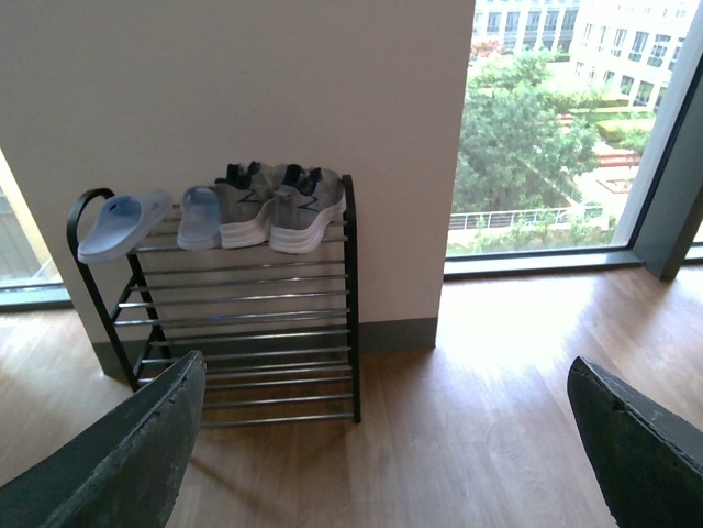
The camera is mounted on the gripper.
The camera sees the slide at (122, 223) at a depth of 0.69 m.
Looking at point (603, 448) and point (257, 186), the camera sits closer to point (603, 448).
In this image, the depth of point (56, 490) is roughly 0.06 m.
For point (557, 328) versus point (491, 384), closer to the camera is point (491, 384).
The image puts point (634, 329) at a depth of 1.26 m.
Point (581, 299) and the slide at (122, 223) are 1.29 m apart.
